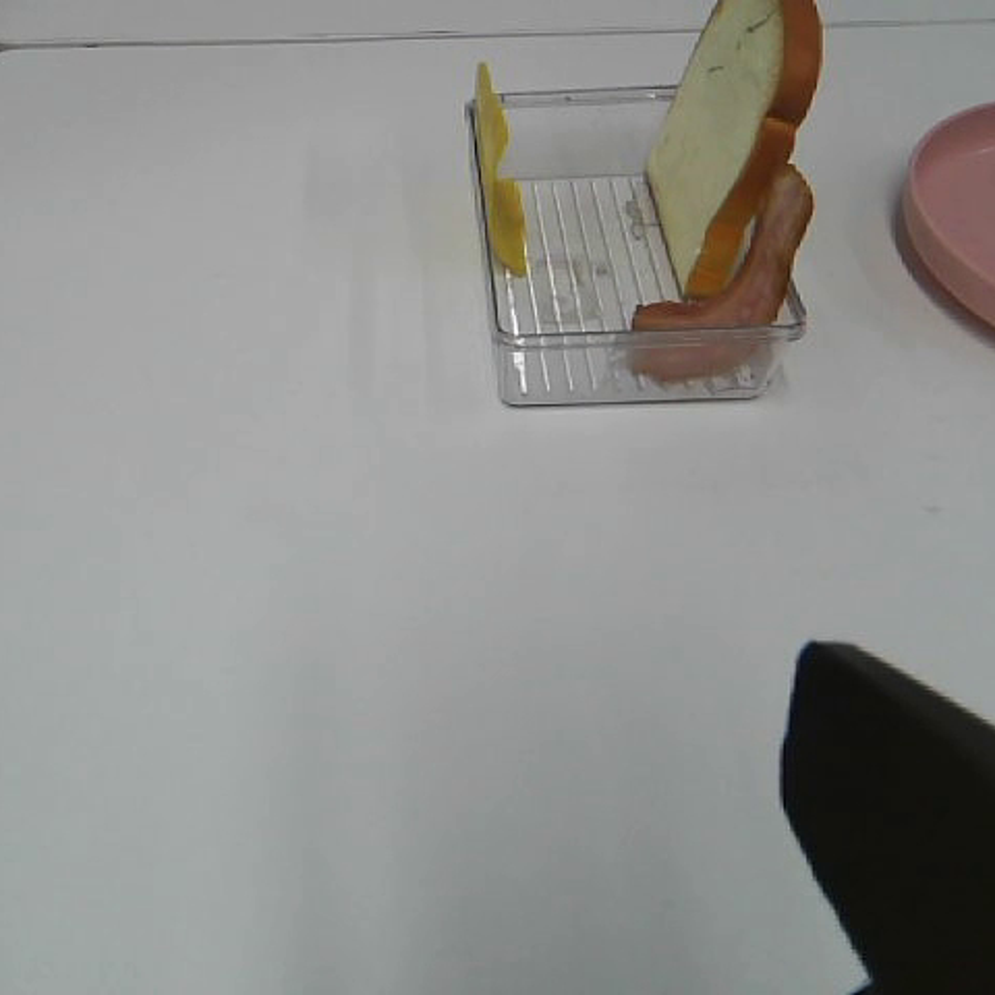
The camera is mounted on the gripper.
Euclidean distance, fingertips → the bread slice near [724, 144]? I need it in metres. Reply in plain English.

The Euclidean distance from the gripper fingertips to the bread slice near [724, 144] is 0.432 m.

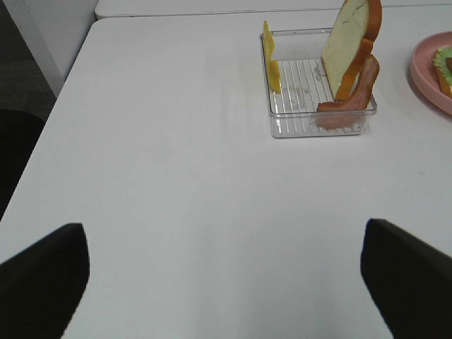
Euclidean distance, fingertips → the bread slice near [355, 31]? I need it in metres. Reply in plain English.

The Euclidean distance from the gripper fingertips to the bread slice near [355, 31] is 0.427 m.

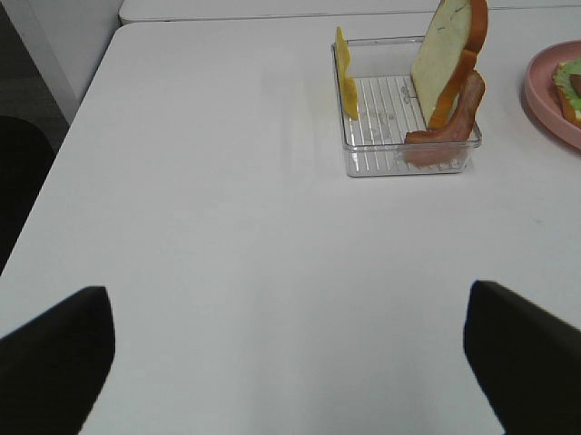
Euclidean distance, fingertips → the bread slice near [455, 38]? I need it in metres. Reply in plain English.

The Euclidean distance from the gripper fingertips to the bread slice near [455, 38] is 0.424 m.

